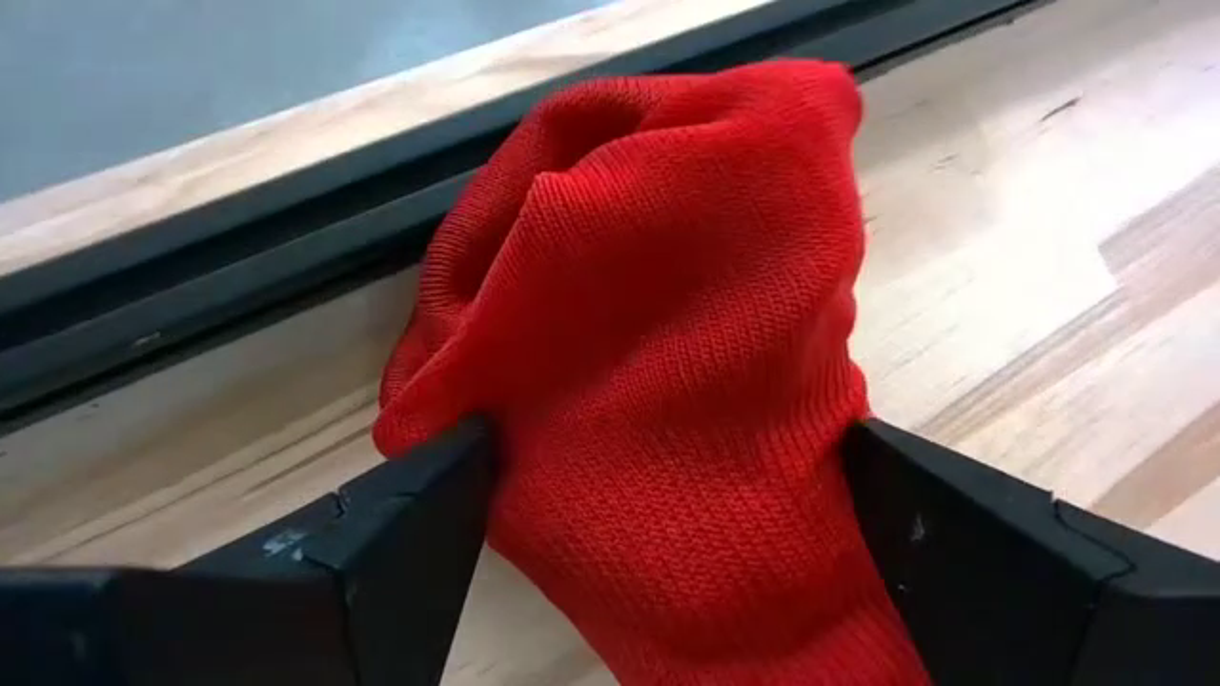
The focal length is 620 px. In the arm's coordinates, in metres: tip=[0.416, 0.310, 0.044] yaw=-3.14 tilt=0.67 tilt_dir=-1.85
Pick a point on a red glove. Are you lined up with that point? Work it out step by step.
Red glove: at (658, 363)
Going straight down, the gripper lands at: (670, 455)
Error right in the image ≈ -0.007 m
Error up in the image ≈ 0.012 m
Image right, in the arm's axes = (cos(yaw), sin(yaw)) = (cos(-3.14), sin(-3.14)) = (-1.000, -0.002)
Image up, in the arm's axes = (-sin(yaw), cos(yaw)) = (0.002, -1.000)
Move = error right · image right + error up · image up = -0.007 · (-1.000, -0.002) + 0.012 · (0.002, -1.000) = (0.007, -0.012) m
Target = tip + move = (0.416, 0.310) + (0.007, -0.012) = (0.423, 0.298) m
Length of the move = √(0.007² + (-0.012)²) = 0.014 m
Lined up (within 0.02 m)? 0.014 < 0.02, so yes
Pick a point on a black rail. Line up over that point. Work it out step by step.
Black rail: at (286, 239)
Going straight down, the gripper lands at: (670, 455)
Error right in the image ≈ -0.069 m
Error up in the image ≈ 0.038 m
Image right, in the arm's axes = (cos(yaw), sin(yaw)) = (cos(-3.14), sin(-3.14)) = (-1.000, -0.002)
Image up, in the arm's axes = (-sin(yaw), cos(yaw)) = (0.002, -1.000)
Move = error right · image right + error up · image up = -0.069 · (-1.000, -0.002) + 0.038 · (0.002, -1.000) = (0.069, -0.038) m
Target = tip + move = (0.416, 0.310) + (0.069, -0.038) = (0.485, 0.272) m
Length of the move = √(0.069² + (-0.038)²) = 0.079 m
Lined up before moving (within 0.02 m)? 0.079 ≥ 0.02, so no
